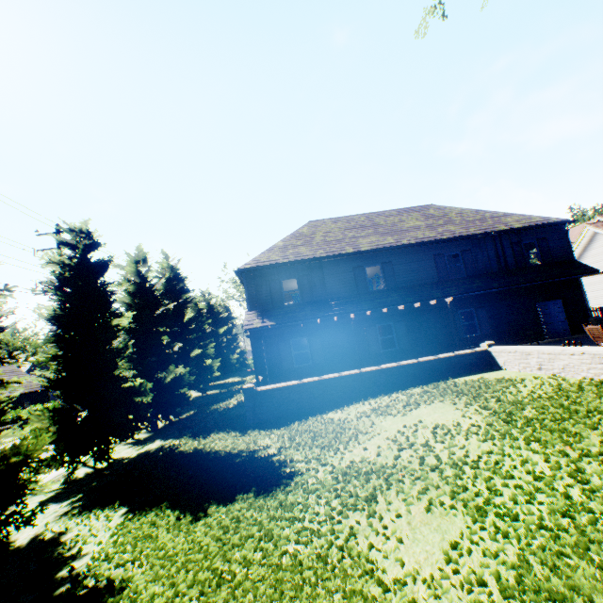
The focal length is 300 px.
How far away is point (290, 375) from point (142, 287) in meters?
10.1

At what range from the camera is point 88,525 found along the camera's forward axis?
7.78m

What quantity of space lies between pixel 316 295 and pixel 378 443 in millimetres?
11007

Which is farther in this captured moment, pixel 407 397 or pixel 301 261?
pixel 301 261

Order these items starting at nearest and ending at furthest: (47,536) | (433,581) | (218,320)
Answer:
(433,581), (47,536), (218,320)

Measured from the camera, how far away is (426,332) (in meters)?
17.5

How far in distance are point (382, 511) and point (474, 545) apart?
137 centimetres

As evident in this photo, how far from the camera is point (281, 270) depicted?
17.6 m

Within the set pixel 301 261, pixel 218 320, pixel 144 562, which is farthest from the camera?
pixel 218 320

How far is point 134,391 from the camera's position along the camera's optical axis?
12664 mm

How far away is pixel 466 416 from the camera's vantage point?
736 cm

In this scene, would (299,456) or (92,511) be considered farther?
(92,511)

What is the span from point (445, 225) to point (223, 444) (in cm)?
1831

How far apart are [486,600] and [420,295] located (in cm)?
1521

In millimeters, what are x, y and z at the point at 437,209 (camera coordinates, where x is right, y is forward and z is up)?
(10351, 22922, 6984)

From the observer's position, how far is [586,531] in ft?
10.5

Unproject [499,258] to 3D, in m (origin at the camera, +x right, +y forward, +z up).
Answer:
(12.11, 18.41, 2.62)

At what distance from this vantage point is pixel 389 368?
39.6ft

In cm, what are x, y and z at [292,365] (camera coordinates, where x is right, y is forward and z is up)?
(-50, 1680, -354)

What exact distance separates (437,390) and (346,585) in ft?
26.0

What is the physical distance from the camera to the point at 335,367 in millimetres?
16938

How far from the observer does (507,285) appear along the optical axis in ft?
55.4

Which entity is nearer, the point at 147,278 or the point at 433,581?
the point at 433,581
